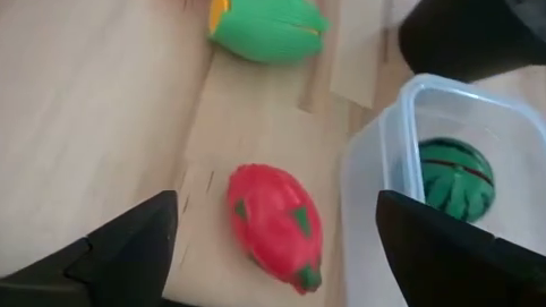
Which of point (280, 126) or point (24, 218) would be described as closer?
point (24, 218)

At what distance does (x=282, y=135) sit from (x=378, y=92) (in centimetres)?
10.5

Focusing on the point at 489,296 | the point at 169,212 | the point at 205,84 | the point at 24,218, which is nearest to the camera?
the point at 489,296

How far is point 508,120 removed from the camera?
0.247 metres

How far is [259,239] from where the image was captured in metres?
0.189

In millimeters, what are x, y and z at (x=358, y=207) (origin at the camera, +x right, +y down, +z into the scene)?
(53, 34, 237)

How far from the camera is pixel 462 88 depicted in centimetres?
22.3

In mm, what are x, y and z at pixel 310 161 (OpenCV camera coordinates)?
(26, 5, 263)

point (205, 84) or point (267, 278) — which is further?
point (205, 84)

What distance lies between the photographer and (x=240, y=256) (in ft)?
0.724

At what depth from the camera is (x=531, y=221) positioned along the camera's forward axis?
24.4cm

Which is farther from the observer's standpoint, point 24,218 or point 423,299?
point 24,218

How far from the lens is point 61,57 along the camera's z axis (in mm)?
209

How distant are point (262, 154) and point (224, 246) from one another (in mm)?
65

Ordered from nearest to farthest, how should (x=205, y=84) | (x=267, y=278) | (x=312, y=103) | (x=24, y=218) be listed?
1. (x=24, y=218)
2. (x=267, y=278)
3. (x=205, y=84)
4. (x=312, y=103)

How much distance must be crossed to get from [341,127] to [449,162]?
79 millimetres

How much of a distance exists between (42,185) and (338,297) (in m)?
0.187

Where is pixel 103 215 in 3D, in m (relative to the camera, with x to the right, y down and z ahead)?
(-0.092, 0.034, 0.194)

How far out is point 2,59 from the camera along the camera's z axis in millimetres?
194

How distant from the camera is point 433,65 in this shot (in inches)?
12.67

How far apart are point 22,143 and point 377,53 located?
0.910 ft

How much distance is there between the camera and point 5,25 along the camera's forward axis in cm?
20.0

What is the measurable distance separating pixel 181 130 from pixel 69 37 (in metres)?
0.088
